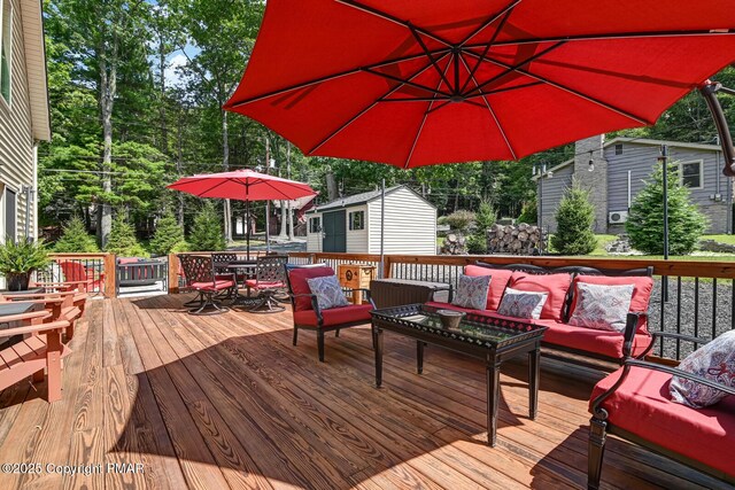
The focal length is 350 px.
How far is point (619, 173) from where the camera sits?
14.8 meters

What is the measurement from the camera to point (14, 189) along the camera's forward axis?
19.0 feet

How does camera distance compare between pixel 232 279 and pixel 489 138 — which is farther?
pixel 232 279

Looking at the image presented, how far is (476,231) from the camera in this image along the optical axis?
16891mm

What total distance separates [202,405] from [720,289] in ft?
29.3

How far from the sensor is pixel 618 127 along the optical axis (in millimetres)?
3090

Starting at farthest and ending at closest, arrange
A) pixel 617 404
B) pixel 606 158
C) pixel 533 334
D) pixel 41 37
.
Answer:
pixel 606 158 > pixel 41 37 > pixel 533 334 > pixel 617 404

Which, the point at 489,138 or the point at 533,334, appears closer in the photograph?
the point at 533,334

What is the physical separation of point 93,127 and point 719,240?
2514 centimetres

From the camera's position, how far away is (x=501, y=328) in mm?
2688

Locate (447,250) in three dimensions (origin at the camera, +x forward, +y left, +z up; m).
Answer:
(17.34, -3.92, -0.28)

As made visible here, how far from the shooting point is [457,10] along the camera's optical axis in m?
1.87

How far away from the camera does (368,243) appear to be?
14.1 meters

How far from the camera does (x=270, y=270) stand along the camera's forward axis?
625cm

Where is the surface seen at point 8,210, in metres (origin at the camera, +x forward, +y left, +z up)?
(5.57, 5.67, 0.54)

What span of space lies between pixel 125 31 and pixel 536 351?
859 inches

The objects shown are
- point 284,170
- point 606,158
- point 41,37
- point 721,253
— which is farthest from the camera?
point 284,170

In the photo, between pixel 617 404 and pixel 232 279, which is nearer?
pixel 617 404

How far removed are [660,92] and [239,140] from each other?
82.3ft

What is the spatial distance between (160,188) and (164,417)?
63.4ft

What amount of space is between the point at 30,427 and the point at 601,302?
435cm

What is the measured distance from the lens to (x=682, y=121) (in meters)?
23.3

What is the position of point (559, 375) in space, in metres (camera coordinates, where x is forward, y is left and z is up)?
(3.25, -1.77, -1.20)
